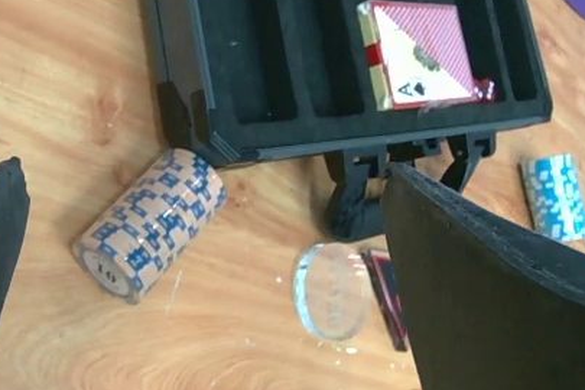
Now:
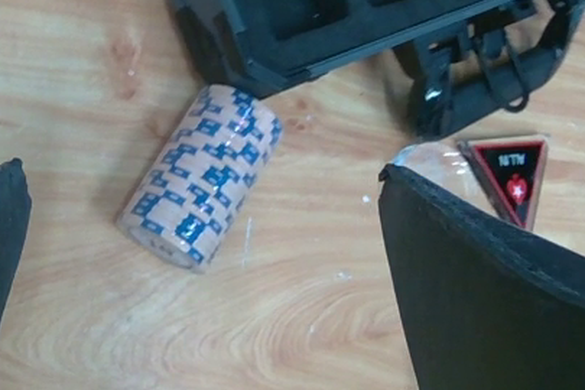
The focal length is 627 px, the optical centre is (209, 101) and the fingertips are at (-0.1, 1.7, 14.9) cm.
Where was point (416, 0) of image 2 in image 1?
[350, 120]
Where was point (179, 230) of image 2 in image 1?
[130, 257]
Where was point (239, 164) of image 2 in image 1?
[188, 216]
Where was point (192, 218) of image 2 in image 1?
[142, 250]
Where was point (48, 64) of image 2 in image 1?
[45, 100]
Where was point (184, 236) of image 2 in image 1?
[132, 263]
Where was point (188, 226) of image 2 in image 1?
[137, 255]
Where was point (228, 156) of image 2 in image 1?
[181, 207]
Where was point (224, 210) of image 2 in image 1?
[168, 250]
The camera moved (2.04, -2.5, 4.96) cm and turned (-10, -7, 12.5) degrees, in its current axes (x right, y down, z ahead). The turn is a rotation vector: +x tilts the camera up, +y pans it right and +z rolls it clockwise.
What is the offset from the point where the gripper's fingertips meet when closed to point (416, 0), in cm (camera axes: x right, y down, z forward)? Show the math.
Match in image 1: (350, 120)
Lens distortion: small
Without the rotation = (350, 120) rotated by (10, 7, -12.5) degrees = (424, -32)
Shift in y = -32 - 0 = -32 px
Pixels from centre = -32 - 101 = -133 px
Depth = (focal length * move down - pixels from centre * move ahead) / shift = (627 * (-2.5) - (-133) * 4.96) / (-32) = (-1567.5 - (-659.68)) / (-32) = -907.82 / (-32) = 28.4 cm
Right of the camera = (x - centre x) * depth / focal length = (416 - 209) * 28.4 / 627 = 9.4 cm
Down from the camera = (y - centre y) * depth / focal length = (0 - 101) * 28.4 / 627 = -4.6 cm
From the fingertips = (right, down, depth) - fingertips = (9.4, -4.6, 28.4) - (-0.1, 1.7, 14.9) = (9.5, -6.3, 13.5) cm
Is that point where the fingertips would close? no
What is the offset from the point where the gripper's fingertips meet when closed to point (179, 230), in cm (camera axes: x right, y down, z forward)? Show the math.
Match in image 1: (130, 257)
Lens distortion: small
Without the rotation = (130, 257) rotated by (10, 7, -12.5) degrees = (230, 149)
Shift in y = 149 - 230 = -81 px
Pixels from centre = 149 - 101 = 48 px
Depth = (focal length * move down - pixels from centre * move ahead) / shift = (627 * (-2.5) - 48 * 4.96) / (-81) = (-1567.5 - 238.08) / (-81) = -1805.58 / (-81) = 22.3 cm
Right of the camera = (x - centre x) * depth / focal length = (179 - 209) * 22.3 / 627 = -1.1 cm
Down from the camera = (y - centre y) * depth / focal length = (230 - 101) * 22.3 / 627 = 4.6 cm
From the fingertips = (right, down, depth) - fingertips = (-1.1, 4.6, 22.3) - (-0.1, 1.7, 14.9) = (-1.0, 2.9, 7.4) cm
Is that point where the fingertips would close? no
